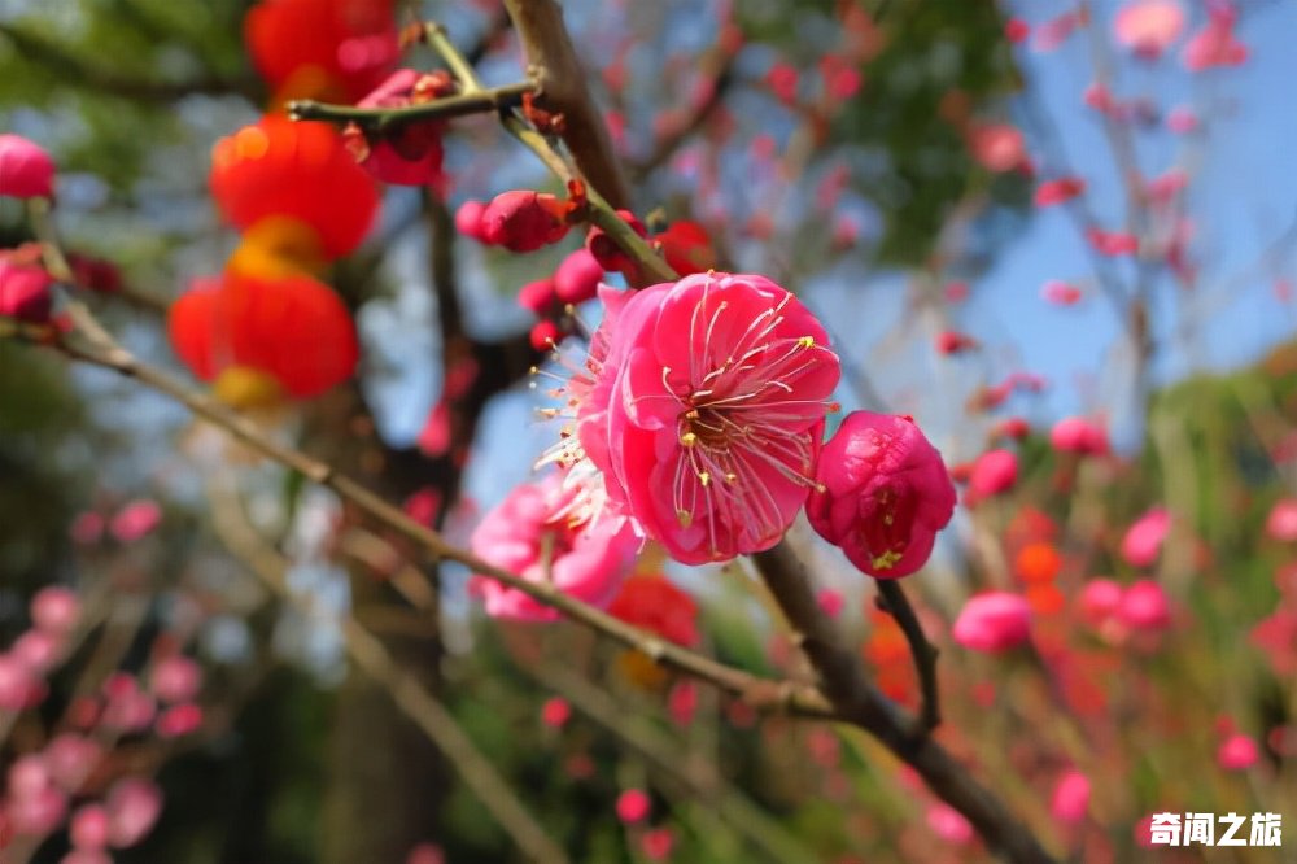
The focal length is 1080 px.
distance from camera to the thick brown branch located at (887, 715)? Use a full sentence.
The range from the camera to the thick brown branch located at (887, 715) is 0.116 metres.
